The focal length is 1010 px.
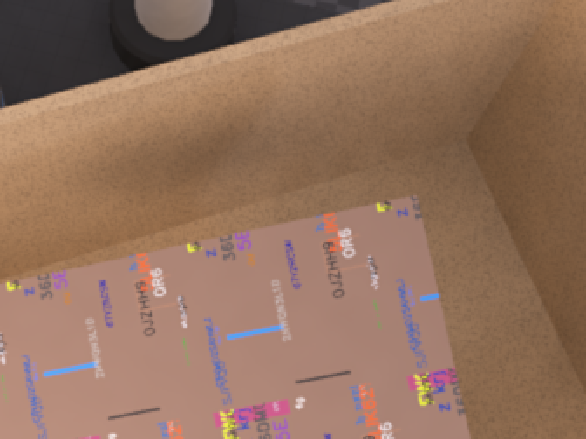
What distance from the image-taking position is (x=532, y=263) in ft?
2.454

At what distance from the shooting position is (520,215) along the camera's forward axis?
744 millimetres

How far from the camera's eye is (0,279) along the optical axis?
0.703 meters

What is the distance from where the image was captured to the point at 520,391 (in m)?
0.723

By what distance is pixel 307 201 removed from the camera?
2.484 ft

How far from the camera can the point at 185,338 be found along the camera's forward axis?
0.477 metres

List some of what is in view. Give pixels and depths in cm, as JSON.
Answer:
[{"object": "book", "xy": [215, 415], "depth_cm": 47.2}]

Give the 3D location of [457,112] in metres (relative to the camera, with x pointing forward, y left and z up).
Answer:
(0.735, -0.115, 0.075)

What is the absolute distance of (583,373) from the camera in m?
0.723

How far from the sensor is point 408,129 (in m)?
0.731
